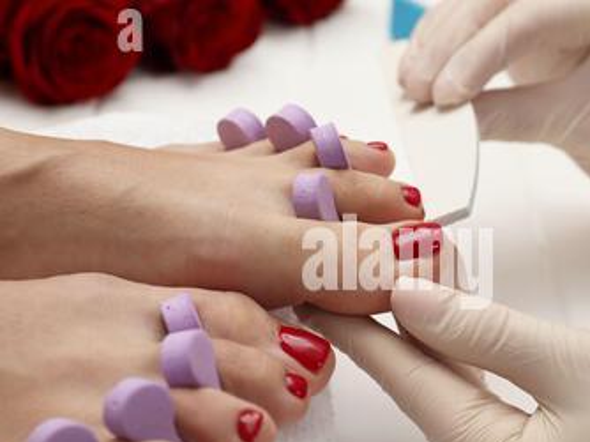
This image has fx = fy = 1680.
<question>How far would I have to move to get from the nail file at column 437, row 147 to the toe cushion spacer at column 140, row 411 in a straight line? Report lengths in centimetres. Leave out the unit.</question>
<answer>22.6</answer>
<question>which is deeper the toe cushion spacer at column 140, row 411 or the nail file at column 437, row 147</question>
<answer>nail file</answer>
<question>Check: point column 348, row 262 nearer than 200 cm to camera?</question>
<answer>Yes</answer>
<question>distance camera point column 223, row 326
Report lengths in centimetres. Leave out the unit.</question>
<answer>68.3</answer>
